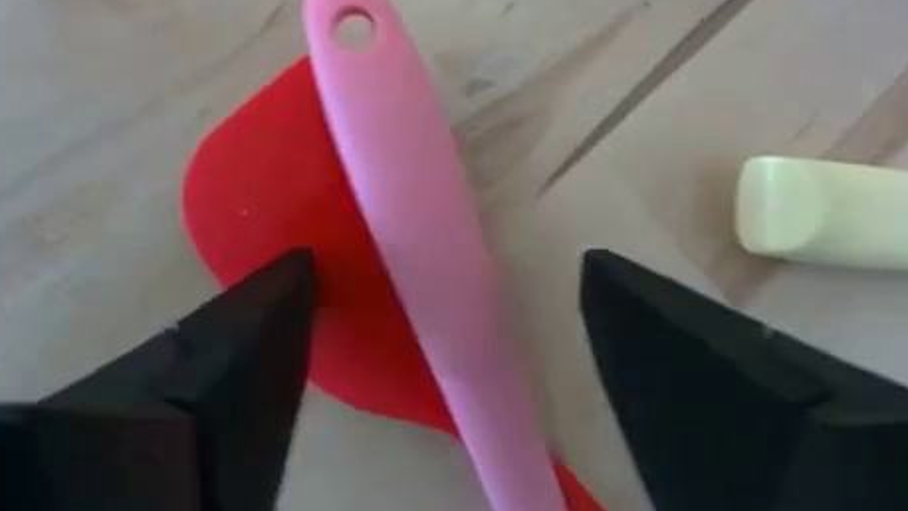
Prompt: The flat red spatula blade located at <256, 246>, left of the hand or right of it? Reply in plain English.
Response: To grasp the flat red spatula blade located at <256, 246>, the jaws have to slide left.

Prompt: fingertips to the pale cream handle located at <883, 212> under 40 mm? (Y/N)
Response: N.

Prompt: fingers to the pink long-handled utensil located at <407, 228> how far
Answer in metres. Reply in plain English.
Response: Right now, the pink long-handled utensil located at <407, 228> is 0.02 m from the gripper tips.

